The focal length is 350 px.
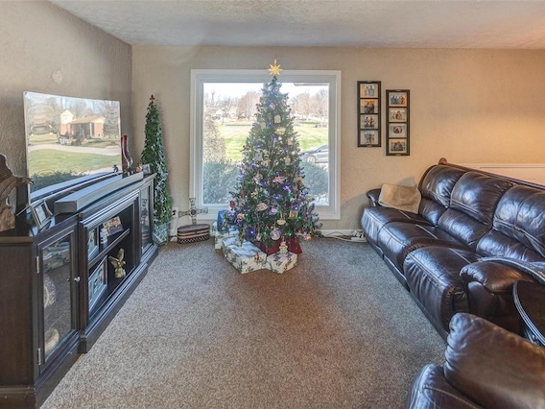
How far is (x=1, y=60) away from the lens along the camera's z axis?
7.14 feet

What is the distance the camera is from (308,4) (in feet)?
10.1

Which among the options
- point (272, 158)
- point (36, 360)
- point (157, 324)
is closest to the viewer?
point (36, 360)

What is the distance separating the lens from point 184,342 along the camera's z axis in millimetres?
2340

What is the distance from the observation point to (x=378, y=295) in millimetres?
3079

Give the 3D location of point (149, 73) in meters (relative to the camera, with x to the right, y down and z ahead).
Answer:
(-1.58, -1.68, 4.49)

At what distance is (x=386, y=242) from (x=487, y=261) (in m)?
1.43

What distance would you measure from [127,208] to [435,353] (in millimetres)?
2632

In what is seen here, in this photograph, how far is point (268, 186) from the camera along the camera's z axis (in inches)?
146

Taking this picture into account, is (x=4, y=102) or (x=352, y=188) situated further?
(x=352, y=188)

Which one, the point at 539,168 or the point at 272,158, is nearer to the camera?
the point at 272,158

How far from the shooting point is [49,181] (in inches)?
89.3

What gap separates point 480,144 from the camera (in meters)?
4.77

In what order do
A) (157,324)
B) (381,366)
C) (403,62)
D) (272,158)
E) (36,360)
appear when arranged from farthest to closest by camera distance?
1. (403,62)
2. (272,158)
3. (157,324)
4. (381,366)
5. (36,360)

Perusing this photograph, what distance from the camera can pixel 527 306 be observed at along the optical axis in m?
1.31

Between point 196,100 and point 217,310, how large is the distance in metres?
2.91

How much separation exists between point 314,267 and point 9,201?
2.68 meters

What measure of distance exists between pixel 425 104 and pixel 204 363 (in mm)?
4189

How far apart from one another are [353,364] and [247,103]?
358 cm

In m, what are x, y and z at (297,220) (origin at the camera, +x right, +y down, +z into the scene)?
(0.26, 0.17, 3.72)

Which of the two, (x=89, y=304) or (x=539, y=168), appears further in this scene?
(x=539, y=168)

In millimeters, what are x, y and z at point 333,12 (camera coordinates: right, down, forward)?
(558, -1759, 3265)

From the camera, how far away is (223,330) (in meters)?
2.49
